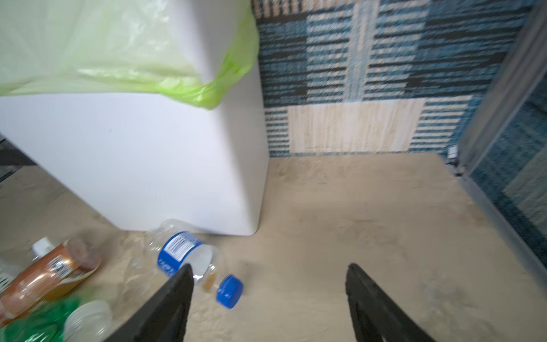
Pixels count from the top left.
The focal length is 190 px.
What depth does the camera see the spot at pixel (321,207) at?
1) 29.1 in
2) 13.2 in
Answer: 2
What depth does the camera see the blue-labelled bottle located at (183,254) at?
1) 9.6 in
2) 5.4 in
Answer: 1
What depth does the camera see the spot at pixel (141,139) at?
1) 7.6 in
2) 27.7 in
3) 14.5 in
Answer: 1
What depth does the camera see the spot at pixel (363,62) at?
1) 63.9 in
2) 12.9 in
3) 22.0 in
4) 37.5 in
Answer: 2
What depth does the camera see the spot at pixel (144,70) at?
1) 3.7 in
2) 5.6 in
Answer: 2
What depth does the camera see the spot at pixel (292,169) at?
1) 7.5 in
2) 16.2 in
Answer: 2
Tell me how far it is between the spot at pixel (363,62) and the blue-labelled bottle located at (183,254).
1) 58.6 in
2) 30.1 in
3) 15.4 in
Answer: 3
